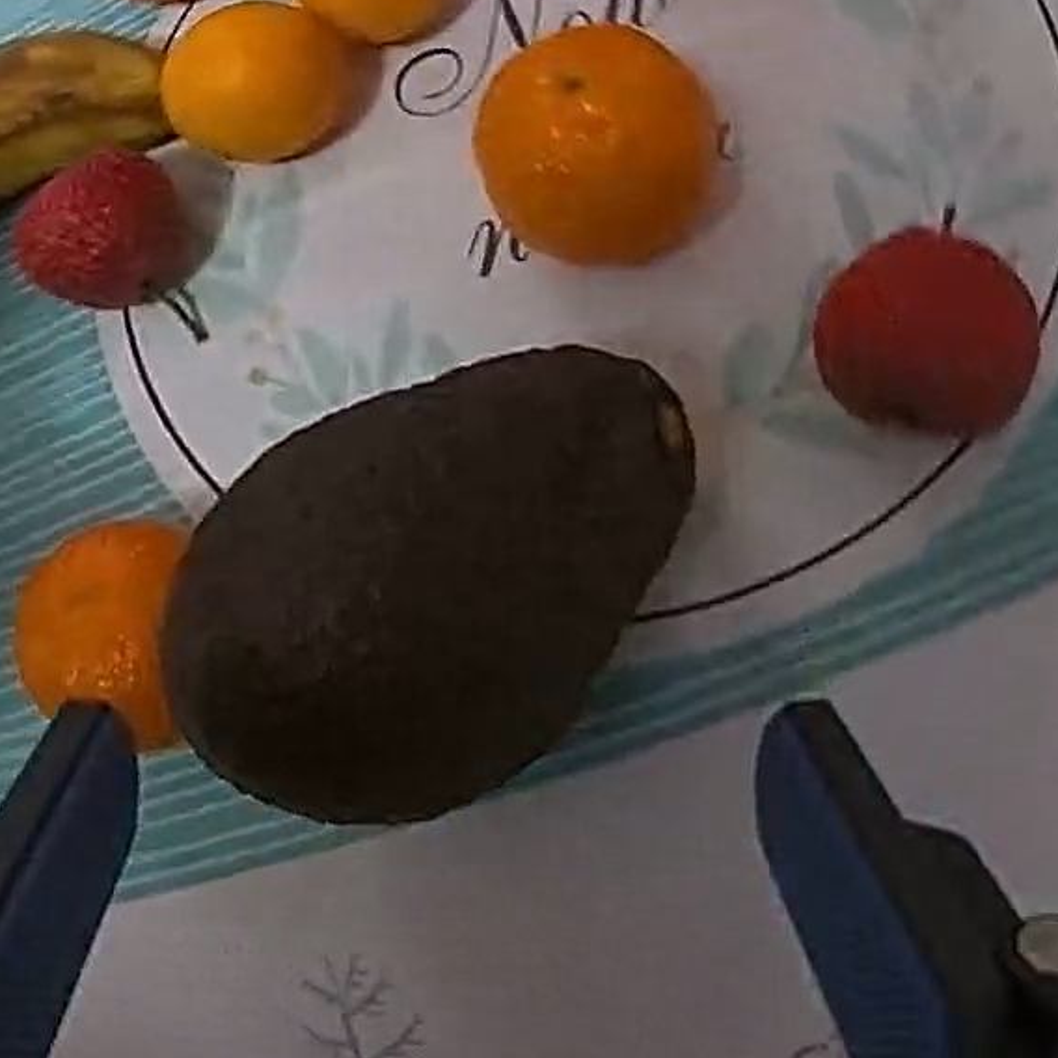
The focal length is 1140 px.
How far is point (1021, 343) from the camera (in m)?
0.148
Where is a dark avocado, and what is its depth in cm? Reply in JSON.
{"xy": [395, 619], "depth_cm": 13.5}
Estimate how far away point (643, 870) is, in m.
0.166
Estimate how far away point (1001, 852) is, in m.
0.150
